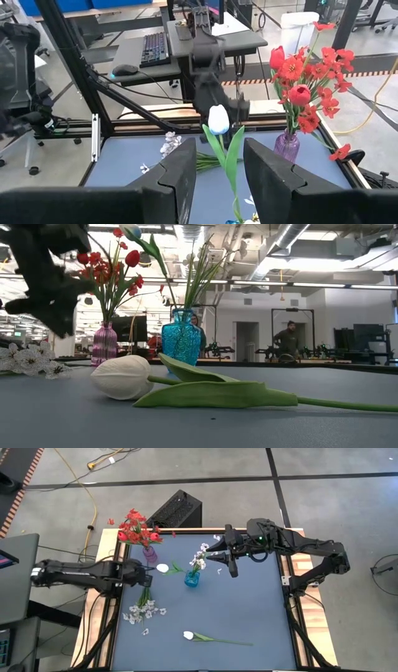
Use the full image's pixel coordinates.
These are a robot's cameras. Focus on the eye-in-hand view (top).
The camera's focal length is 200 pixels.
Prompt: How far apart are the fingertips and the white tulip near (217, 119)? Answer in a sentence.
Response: The fingertips are 30.0 centimeters from the white tulip near (217, 119).

